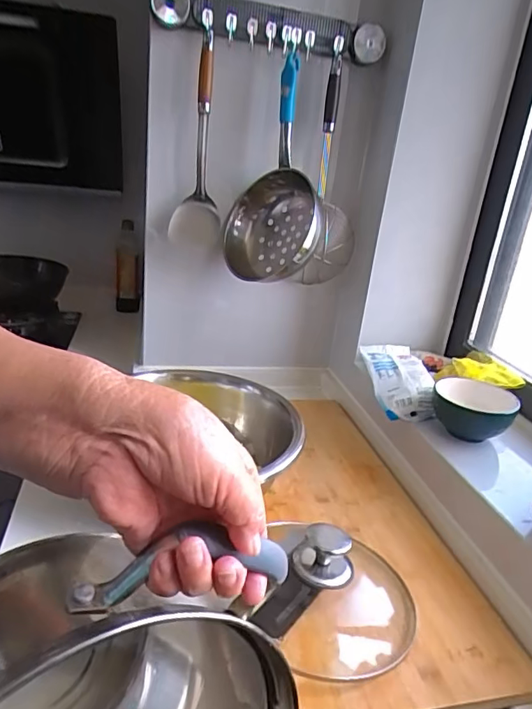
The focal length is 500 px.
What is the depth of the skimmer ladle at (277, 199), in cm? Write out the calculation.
Edge pixels: (298, 59), (224, 258)
True span ~ 37.2 cm
Span in pixels = sqrt((298 - 224)**2 + (258 - 59)**2) = 212 px
Distance from the camera = focal length * true span / span in pixels = 500 * 37.2 / 212 = 87.7 cm
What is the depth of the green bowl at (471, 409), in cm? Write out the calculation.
Edge pixels: (433, 408), (520, 408)
True span ~ 13.8 cm
Span in pixels = 520 - 433 = 87 px
Distance from the camera = focal length * true span / span in pixels = 500 * 13.8 / 87 = 79.3 cm
